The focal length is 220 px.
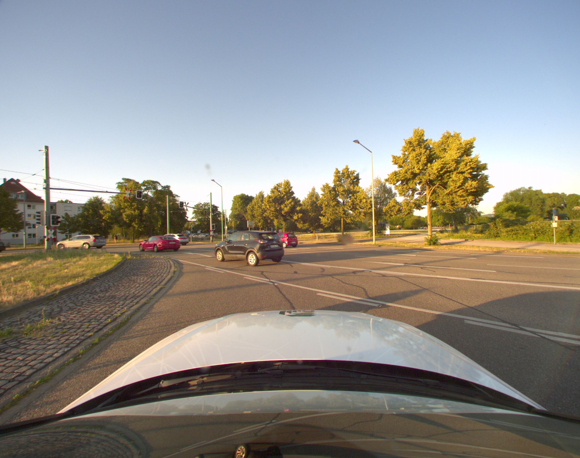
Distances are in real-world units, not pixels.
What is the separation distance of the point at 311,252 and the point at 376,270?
7.60m

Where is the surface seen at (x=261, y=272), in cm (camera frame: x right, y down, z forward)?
(-118, 164, 798)

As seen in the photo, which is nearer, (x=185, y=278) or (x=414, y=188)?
(x=185, y=278)

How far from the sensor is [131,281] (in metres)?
6.46

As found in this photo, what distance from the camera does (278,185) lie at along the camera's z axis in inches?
1357

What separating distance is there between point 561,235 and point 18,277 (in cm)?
3494

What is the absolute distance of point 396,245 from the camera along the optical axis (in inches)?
754

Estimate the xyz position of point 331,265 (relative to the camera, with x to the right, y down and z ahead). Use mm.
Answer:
(1643, 1645, 9582)

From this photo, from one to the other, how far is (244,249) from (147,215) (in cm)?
3801

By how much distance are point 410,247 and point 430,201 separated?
4.72 meters

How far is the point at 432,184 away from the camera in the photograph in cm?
2107

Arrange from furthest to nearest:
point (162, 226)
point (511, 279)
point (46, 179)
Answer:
1. point (162, 226)
2. point (46, 179)
3. point (511, 279)

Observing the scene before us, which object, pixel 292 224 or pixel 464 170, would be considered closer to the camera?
pixel 464 170

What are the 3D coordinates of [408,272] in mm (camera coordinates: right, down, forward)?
(4148, 1595, 7893)

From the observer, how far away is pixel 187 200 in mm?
32469

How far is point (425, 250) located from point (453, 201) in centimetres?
445

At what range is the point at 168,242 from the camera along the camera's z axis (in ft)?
57.8

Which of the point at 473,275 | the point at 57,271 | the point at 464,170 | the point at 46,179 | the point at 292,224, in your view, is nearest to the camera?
the point at 473,275

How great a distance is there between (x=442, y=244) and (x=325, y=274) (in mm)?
17033

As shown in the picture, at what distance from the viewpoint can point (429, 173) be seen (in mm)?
17157

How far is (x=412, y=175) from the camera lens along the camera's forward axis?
18.0 meters

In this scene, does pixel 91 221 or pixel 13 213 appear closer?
pixel 13 213

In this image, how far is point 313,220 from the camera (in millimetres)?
39053
